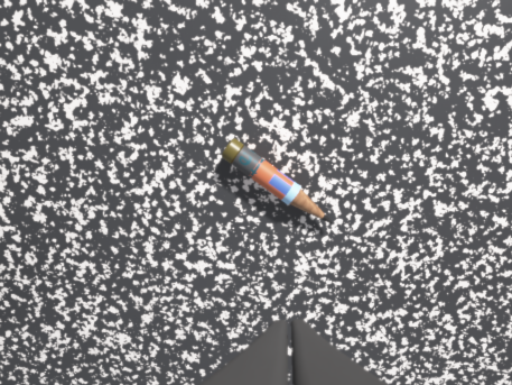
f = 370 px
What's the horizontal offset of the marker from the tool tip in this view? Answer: Left: 10 mm
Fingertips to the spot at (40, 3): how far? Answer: 257 mm
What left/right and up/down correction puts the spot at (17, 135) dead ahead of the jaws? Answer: Left: 180 mm, then up: 31 mm
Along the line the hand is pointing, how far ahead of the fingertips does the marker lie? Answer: 160 mm
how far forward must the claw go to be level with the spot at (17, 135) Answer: 178 mm
